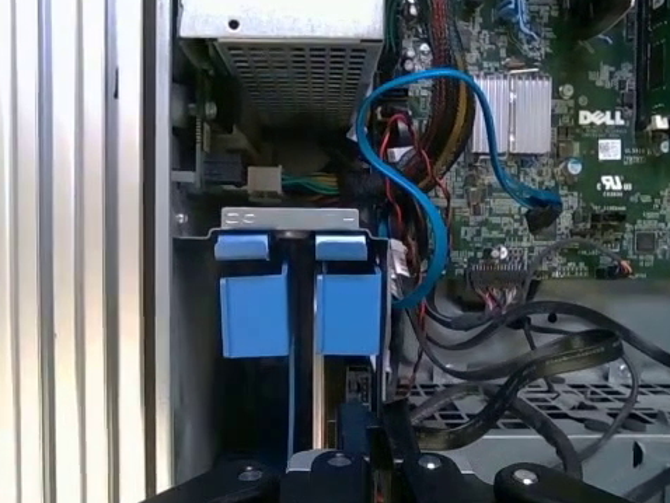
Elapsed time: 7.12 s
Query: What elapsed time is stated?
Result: 7.12 s
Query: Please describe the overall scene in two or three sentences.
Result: The scene is a view into an open computer case, with a green Dell circuit board at the upper right and a perforated metal box at the top. A dark bay with blue tabs occupies the middle, while a bright blue cable and several black cables run beside it. Ridged pale metal lies along the left side, and black gripper parts are visible at the bottom edge.
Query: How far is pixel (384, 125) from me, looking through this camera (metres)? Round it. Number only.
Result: 0.28
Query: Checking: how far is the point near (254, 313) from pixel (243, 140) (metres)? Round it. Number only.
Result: 0.08
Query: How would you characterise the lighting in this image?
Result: The lighting is uneven, with bright metal on the left and deep shadow inside the case.
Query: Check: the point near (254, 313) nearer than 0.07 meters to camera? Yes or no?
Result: no
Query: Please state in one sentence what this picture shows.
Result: The picture shows the interior of an opened computer, with a green circuit board, assorted cables and a bay fitted with blue tabs.
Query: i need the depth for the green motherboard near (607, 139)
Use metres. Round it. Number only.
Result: 0.32
